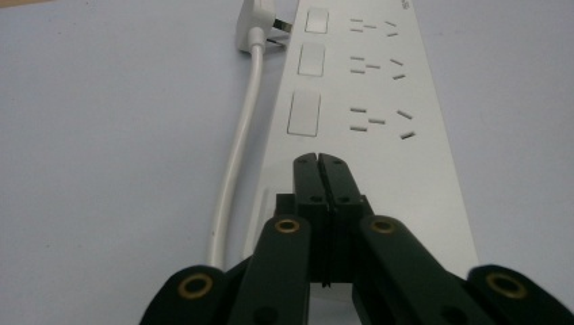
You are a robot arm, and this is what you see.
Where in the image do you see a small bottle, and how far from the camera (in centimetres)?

The camera can't see the small bottle from here.

How far is pixel x=280, y=133 from me, looking through this camera?

The estimated depth of pixel x=280, y=133 from the camera is 13.7 centimeters.

Let me know the depth of pixel x=303, y=248.

Pixel x=303, y=248 lies at roughly 6.4 centimeters from the camera.

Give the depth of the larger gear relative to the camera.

I don't see any larger gear in this image.

